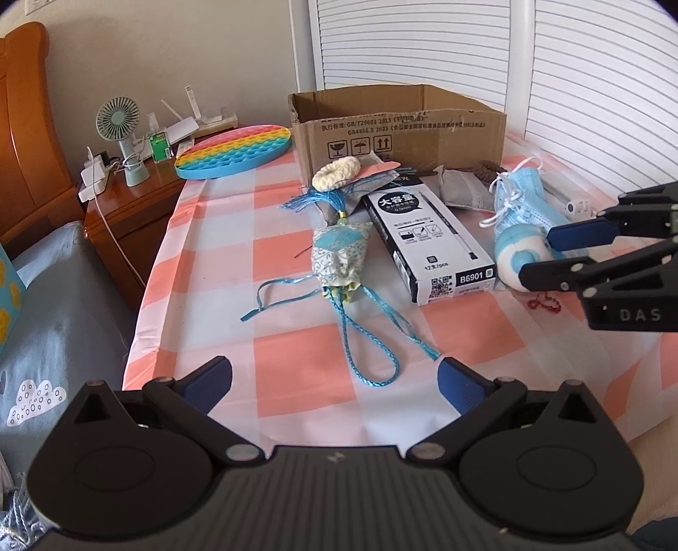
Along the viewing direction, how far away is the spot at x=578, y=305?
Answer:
About 19 cm
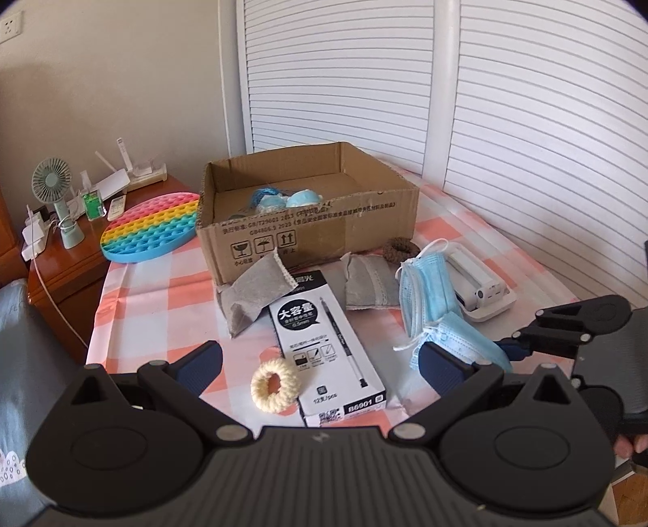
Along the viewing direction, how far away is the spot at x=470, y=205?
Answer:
About 52 cm
